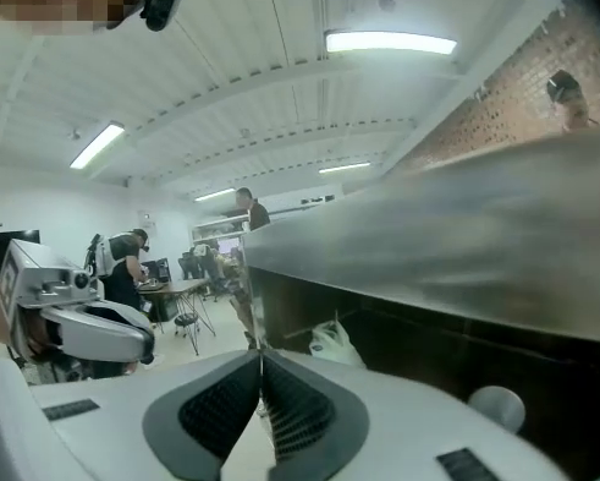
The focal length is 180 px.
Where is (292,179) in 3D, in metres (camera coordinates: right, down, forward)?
(-0.138, -1.343, 3.998)

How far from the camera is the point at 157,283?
5.992 ft

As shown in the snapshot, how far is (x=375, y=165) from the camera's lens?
3.994 m

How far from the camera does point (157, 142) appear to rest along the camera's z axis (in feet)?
6.847

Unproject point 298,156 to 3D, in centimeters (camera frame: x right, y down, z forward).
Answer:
(1.0, -166.3, 353.2)

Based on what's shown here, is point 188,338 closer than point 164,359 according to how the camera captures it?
No

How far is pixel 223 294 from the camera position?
3407 millimetres

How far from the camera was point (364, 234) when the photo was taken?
0.436 ft

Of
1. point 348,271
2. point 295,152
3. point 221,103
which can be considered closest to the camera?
point 348,271

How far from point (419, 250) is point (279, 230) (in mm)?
184

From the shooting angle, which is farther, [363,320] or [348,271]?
[363,320]

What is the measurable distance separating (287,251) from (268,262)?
0.277ft

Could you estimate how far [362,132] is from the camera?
2.765m

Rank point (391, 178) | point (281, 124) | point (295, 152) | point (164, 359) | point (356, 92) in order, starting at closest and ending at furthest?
point (391, 178), point (164, 359), point (356, 92), point (281, 124), point (295, 152)

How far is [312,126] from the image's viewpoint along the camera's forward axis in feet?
8.867

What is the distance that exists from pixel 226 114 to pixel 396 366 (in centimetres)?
277.8

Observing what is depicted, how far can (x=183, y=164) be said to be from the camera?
2.953 m

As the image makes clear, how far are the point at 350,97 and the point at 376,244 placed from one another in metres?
2.776

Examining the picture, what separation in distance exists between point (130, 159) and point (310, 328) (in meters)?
3.655

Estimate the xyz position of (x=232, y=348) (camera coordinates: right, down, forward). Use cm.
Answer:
(-68.7, 115.2, 168.8)

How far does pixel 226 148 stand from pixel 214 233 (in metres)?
1.844

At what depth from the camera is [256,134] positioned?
2642 mm
